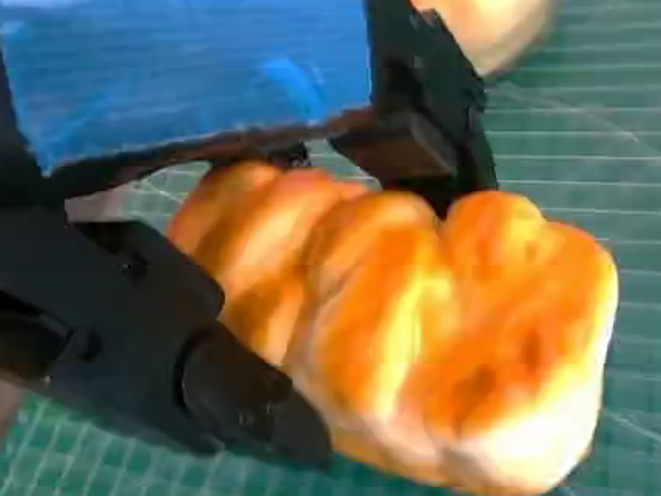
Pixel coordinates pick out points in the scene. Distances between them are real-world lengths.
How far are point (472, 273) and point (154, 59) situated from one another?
7.1cm

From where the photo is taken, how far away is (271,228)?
12.1 cm

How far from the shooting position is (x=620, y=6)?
20.7 cm

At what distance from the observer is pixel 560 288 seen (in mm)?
108

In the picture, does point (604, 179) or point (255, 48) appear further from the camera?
point (604, 179)

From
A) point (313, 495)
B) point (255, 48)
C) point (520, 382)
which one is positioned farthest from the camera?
point (313, 495)

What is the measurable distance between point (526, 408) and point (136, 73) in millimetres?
78

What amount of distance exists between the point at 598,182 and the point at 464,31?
61mm

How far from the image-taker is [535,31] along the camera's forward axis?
7.94 inches

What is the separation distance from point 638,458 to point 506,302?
0.062 m

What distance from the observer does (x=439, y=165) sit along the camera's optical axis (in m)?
0.119

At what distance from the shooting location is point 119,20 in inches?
2.47

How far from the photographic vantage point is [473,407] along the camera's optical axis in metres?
0.102

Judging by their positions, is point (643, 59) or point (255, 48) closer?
point (255, 48)

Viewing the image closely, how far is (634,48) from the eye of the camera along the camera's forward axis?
0.196 meters

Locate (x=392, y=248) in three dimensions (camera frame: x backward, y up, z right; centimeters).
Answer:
(-11.6, 0.0, 1.2)

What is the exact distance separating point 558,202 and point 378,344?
0.316 ft

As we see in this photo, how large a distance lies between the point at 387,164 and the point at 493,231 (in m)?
0.025

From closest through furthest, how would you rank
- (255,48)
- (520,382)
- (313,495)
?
(255,48), (520,382), (313,495)

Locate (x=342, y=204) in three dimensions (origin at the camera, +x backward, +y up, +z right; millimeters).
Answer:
(-122, 9, 3)

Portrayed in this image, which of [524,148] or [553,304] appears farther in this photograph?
[524,148]

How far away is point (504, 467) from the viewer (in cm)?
10.1

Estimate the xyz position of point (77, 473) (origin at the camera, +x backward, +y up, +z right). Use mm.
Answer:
(-187, -67, -75)
